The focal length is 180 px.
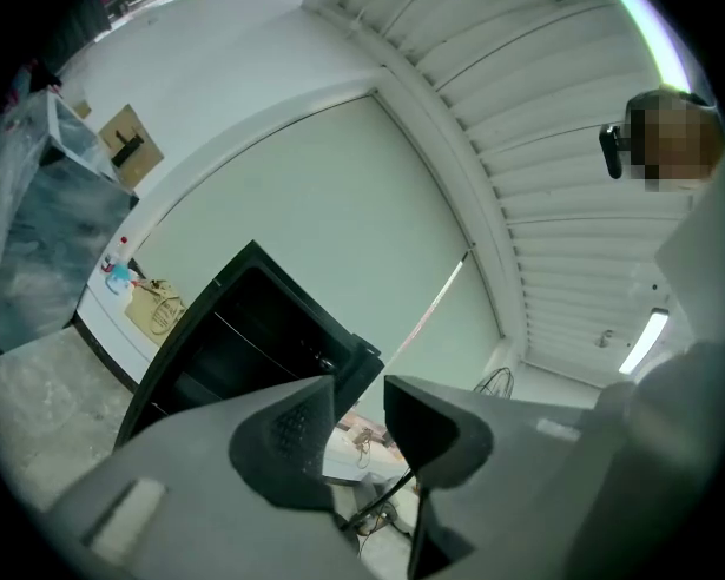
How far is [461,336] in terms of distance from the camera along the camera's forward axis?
1.733 meters

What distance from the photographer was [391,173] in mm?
1149

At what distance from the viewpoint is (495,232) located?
1476mm

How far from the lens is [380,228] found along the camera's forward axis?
3.728 feet

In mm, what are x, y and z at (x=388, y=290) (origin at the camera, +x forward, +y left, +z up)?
(1213, -178, -4)

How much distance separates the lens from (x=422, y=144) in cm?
121.5

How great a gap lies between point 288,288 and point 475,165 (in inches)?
69.01

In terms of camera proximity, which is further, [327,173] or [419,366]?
[419,366]

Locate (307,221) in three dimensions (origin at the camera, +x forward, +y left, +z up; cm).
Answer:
(91.5, 30.4, 38.1)

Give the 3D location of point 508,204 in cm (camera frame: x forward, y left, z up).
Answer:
(128.9, -136.1, 78.6)

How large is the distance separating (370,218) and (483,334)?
79.67 inches

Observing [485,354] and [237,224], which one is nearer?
[237,224]

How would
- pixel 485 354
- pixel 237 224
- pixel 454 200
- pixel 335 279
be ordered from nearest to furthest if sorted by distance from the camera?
pixel 237 224 < pixel 335 279 < pixel 454 200 < pixel 485 354

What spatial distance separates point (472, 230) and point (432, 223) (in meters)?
0.550

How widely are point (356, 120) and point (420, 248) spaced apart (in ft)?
3.511

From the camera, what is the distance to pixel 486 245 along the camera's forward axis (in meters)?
1.599

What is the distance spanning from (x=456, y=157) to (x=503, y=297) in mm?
1720

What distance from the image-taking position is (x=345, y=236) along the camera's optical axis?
40.64 inches

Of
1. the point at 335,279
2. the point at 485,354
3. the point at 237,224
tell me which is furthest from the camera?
the point at 485,354

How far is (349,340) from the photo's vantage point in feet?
1.296

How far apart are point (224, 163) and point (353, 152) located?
0.780m

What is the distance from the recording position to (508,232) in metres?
1.480

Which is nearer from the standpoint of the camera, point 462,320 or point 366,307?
point 366,307
